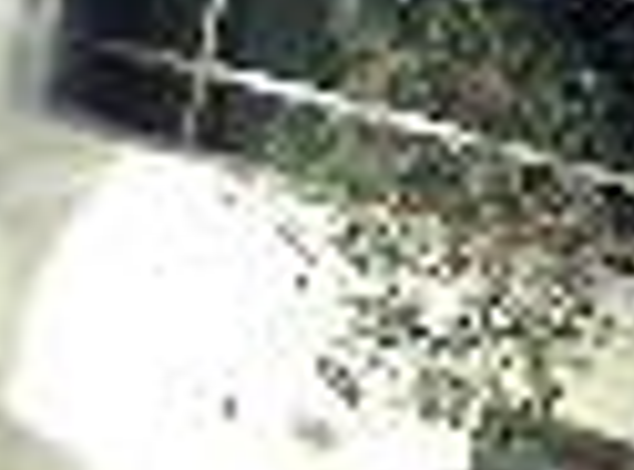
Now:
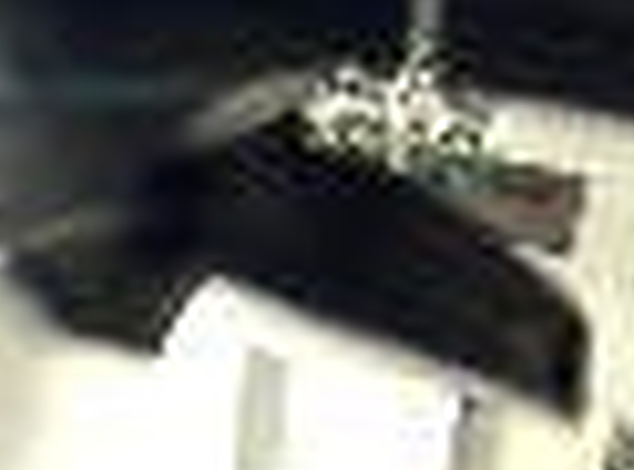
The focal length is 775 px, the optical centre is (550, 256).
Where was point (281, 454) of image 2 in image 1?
out of view
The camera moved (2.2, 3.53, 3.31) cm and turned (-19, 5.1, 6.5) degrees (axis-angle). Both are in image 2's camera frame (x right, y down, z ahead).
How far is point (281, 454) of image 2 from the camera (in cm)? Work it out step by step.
In image 1: out of view, so can't triangulate
Depth by eye ≈ 363.7 cm
